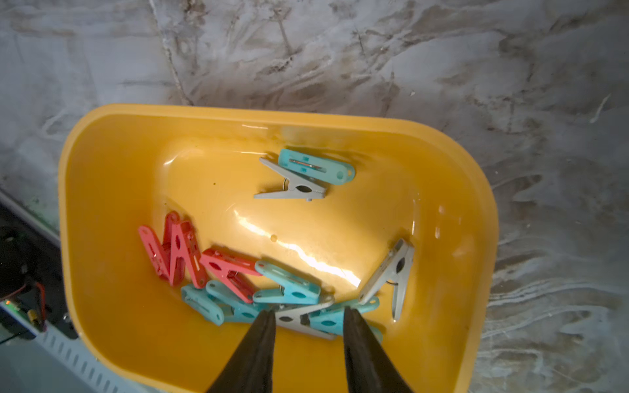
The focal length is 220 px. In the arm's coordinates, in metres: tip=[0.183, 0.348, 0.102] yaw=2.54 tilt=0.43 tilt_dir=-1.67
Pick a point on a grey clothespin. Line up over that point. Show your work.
Grey clothespin: pixel (394, 271)
Spot straight below the gripper: (334, 254)
Gap right in the image ≈ 0.044 m
Gap up in the image ≈ -0.005 m
Image right, in the arm's axes = (cos(yaw), sin(yaw)) = (cos(2.54), sin(2.54)) = (-0.824, 0.566)
Image up, in the arm's axes = (-sin(yaw), cos(yaw)) = (-0.566, -0.824)
Move = gap right × image right + gap up × image up = 0.044 × (-0.824, 0.566) + (-0.005) × (-0.566, -0.824) = (-0.033, 0.029) m
New position = tip + move = (0.183, 0.348) + (-0.033, 0.029) = (0.150, 0.377) m
Distance to move = √((-0.033)² + 0.029²) = 0.044 m
Lined up to begin with (within 0.02 m)? 0.044 ≥ 0.02, so no
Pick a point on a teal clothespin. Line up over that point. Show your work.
Teal clothespin: pixel (298, 291)
Spot straight below the gripper: (334, 254)
Gap right in the image ≈ -0.026 m
Gap up in the image ≈ -0.026 m
Image right, in the arm's axes = (cos(yaw), sin(yaw)) = (cos(2.54), sin(2.54)) = (-0.824, 0.566)
Image up, in the arm's axes = (-sin(yaw), cos(yaw)) = (-0.566, -0.824)
Move = gap right × image right + gap up × image up = -0.026 × (-0.824, 0.566) + (-0.026) × (-0.566, -0.824) = (0.036, 0.007) m
New position = tip + move = (0.183, 0.348) + (0.036, 0.007) = (0.219, 0.355) m
Distance to move = √(0.036² + 0.007²) = 0.037 m
Lined up to begin with (within 0.02 m)? 0.037 ≥ 0.02, so no
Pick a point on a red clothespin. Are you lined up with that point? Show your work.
Red clothespin: pixel (226, 265)
Spot straight below the gripper: (334, 254)
Gap right in the image ≈ -0.086 m
Gap up in the image ≈ -0.011 m
Image right, in the arm's axes = (cos(yaw), sin(yaw)) = (cos(2.54), sin(2.54)) = (-0.824, 0.566)
Image up, in the arm's axes = (-sin(yaw), cos(yaw)) = (-0.566, -0.824)
Move = gap right × image right + gap up × image up = -0.086 × (-0.824, 0.566) + (-0.011) × (-0.566, -0.824) = (0.077, -0.040) m
New position = tip + move = (0.183, 0.348) + (0.077, -0.040) = (0.260, 0.308) m
Distance to move = √(0.077² + (-0.040)²) = 0.087 m
Lined up (within 0.02 m)? 0.087 ≥ 0.02, so no
